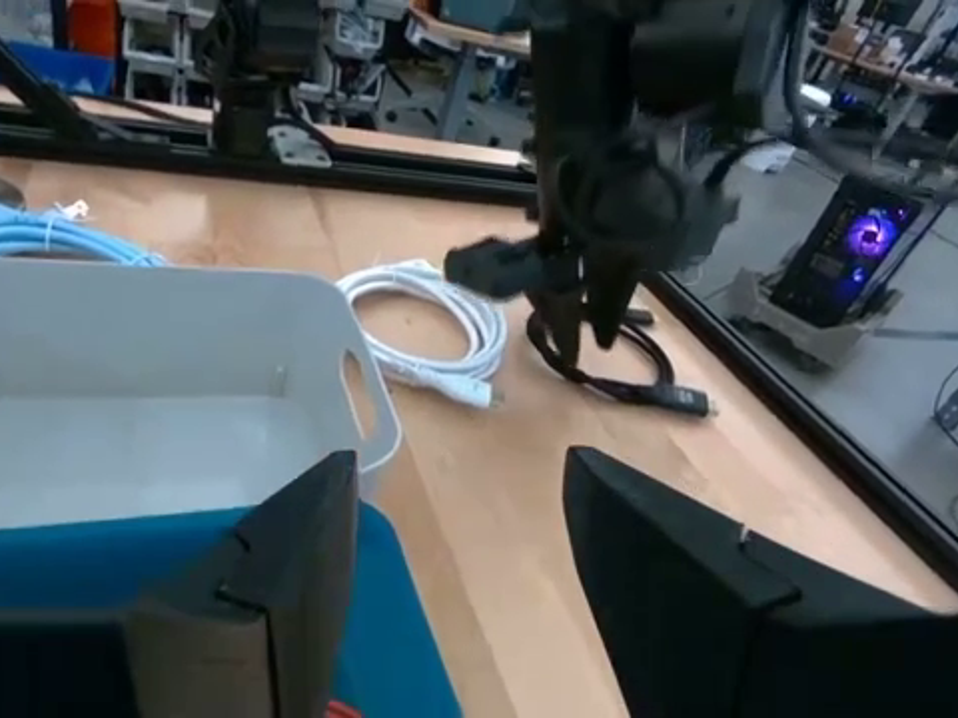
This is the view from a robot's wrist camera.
The approach-axis offset between the TCP and the white bin at 102,389 is 21.5 centimeters.
Measured sideways from the fingers, the position of the teal bin at 76,565 is 11.6 centimeters left.
The arm's lateral step to align the jaws with the white bin at 102,389 is 16.4 centimeters left.
To point straight at the teal bin at 76,565, the robot's hand shifts in its camera picture down.
